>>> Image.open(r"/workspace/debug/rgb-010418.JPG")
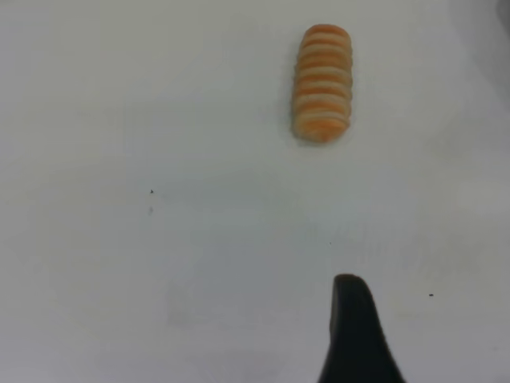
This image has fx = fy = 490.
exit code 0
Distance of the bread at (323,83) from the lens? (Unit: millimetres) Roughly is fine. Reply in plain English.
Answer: Approximately 531 millimeters.
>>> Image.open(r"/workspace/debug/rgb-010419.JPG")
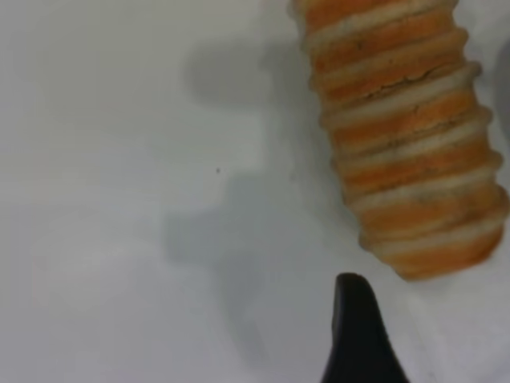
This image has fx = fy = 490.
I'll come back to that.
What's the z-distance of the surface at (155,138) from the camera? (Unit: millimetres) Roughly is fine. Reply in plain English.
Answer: It's roughly 243 millimeters from the lens.
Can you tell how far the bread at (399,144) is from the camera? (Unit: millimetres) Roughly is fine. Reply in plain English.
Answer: It's roughly 191 millimeters from the lens.
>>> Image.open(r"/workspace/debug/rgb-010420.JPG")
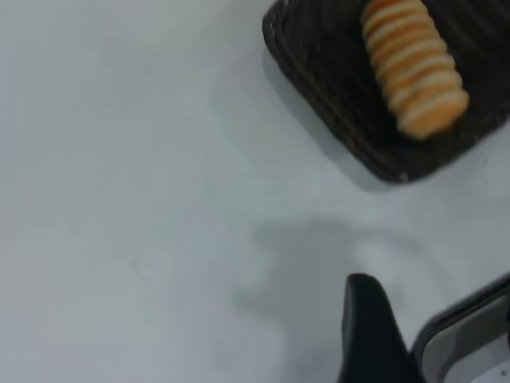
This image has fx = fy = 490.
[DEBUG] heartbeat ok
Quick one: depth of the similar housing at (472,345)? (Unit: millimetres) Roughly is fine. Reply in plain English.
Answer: I'd say 479 millimeters.
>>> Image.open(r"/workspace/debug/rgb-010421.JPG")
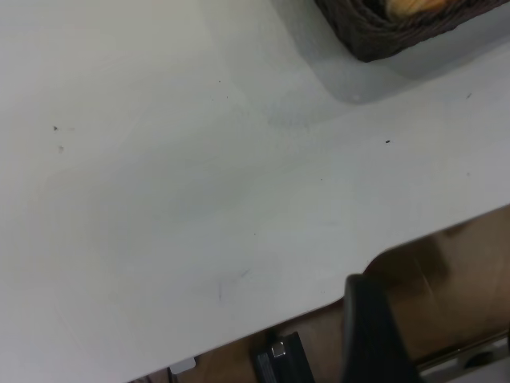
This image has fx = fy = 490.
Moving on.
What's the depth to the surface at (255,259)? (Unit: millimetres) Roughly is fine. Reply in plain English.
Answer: About 419 millimeters.
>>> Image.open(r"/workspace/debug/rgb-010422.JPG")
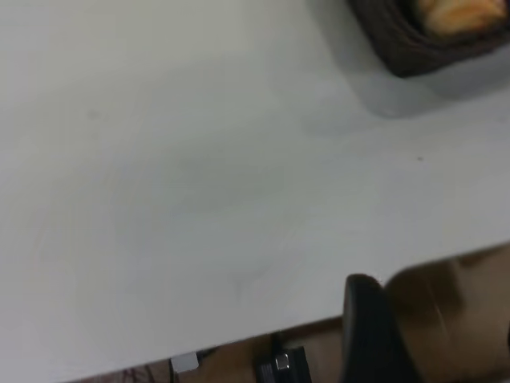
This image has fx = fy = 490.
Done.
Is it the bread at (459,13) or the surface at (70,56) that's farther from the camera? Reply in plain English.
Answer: Probably the surface at (70,56).
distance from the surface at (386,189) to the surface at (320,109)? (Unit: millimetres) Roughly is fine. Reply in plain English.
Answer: Looks like 97 millimeters.
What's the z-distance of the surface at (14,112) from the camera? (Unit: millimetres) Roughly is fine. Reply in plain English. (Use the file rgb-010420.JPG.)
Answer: About 557 millimeters.
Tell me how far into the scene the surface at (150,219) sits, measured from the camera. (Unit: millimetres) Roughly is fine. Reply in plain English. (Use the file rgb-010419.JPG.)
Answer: 250 millimeters from the camera.
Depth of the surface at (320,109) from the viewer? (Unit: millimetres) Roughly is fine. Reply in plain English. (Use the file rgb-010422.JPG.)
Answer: Roughly 464 millimeters from the viewpoint.
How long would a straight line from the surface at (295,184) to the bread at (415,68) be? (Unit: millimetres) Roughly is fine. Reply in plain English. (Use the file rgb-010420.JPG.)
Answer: It's about 163 millimeters.
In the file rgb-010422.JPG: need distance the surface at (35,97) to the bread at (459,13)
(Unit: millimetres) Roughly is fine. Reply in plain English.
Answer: It's about 383 millimeters.
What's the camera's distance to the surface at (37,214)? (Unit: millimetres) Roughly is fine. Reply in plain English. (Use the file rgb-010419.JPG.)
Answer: Estimated at 253 millimeters.
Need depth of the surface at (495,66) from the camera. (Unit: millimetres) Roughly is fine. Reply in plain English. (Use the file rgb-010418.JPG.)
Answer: 599 millimeters or so.
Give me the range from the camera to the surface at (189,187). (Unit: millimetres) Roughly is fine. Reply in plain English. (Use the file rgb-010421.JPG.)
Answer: The surface at (189,187) sits about 438 millimeters away.
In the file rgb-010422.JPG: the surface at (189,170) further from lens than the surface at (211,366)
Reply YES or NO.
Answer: NO
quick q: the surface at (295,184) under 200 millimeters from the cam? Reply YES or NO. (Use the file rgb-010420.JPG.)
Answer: NO
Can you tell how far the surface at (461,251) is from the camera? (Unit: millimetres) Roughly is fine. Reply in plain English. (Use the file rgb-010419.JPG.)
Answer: 194 millimeters, roughly.
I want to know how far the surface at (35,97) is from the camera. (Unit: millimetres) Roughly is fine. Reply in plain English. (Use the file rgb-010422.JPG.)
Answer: Somewhere near 475 millimeters.
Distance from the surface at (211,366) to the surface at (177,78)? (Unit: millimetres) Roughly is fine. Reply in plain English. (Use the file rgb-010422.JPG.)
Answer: My estimate is 876 millimeters.
